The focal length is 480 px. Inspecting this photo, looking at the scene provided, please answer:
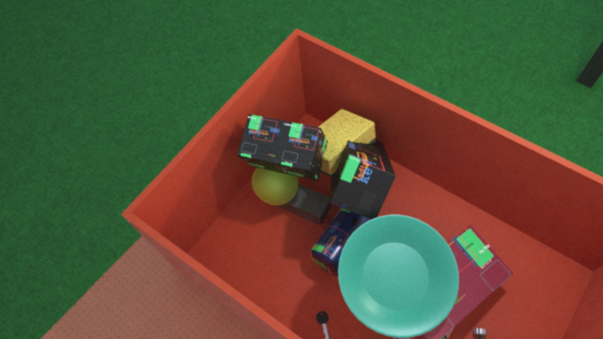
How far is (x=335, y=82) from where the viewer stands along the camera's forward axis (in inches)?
32.32

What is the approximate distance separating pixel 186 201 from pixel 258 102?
0.20 metres

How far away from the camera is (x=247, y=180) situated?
0.90m

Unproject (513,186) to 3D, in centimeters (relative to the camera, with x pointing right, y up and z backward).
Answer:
(32.8, -2.6, -73.7)

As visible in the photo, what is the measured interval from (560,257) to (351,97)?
0.44m

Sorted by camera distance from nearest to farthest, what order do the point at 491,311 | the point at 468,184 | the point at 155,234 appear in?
the point at 155,234 → the point at 491,311 → the point at 468,184

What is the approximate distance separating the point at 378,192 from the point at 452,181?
0.22 m

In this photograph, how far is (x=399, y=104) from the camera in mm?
758

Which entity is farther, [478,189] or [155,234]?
[478,189]

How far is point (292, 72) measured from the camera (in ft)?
2.74

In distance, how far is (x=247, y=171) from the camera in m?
0.88

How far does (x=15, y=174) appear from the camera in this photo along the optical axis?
203.5 cm

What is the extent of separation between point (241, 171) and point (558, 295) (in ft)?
1.86

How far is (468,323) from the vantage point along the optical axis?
0.75 metres

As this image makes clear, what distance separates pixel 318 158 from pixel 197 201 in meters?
0.21

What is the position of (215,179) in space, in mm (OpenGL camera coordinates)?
(-142, -16, -795)

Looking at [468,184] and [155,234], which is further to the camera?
[468,184]

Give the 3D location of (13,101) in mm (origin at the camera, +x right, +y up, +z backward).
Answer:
(-1326, 315, -2231)

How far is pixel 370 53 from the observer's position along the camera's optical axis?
2219 millimetres

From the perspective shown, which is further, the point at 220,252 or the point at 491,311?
the point at 220,252

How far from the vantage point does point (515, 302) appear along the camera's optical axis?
2.506 ft

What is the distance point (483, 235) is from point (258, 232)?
393mm

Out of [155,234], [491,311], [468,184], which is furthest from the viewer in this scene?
[468,184]
